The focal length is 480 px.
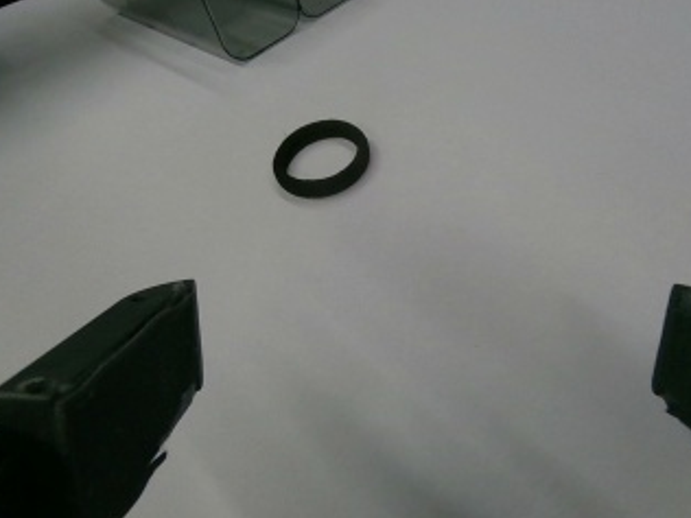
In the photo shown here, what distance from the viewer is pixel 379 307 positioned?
0.542 ft

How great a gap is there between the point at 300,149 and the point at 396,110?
52 millimetres

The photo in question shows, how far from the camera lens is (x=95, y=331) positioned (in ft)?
0.242

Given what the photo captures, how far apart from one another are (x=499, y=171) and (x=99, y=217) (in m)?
0.186

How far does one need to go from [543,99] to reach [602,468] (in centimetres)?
16.4

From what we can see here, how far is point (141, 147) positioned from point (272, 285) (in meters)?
0.136

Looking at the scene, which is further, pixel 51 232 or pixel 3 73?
pixel 3 73

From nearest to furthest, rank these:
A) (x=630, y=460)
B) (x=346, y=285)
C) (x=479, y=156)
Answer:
(x=630, y=460), (x=346, y=285), (x=479, y=156)

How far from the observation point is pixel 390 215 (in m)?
0.192

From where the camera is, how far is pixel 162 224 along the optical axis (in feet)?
0.722

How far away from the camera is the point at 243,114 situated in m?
0.264

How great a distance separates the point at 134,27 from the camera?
15.03 inches

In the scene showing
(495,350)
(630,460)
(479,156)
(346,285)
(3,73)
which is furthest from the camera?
(3,73)

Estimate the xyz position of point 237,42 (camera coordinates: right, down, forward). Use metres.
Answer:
(-0.071, -0.143, 0.318)

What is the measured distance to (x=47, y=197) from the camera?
25.4cm

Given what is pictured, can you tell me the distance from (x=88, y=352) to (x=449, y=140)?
17.9cm

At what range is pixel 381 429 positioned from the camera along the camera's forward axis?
0.138 metres

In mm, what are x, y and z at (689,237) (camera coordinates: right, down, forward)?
(117, -7, 152)

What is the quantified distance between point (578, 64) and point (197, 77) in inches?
8.69

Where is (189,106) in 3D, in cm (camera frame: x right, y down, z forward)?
(-9.0, -8.9, 28.1)

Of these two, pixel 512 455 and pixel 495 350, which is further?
pixel 495 350

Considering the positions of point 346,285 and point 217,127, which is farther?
point 217,127

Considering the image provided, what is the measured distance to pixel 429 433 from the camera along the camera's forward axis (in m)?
0.134
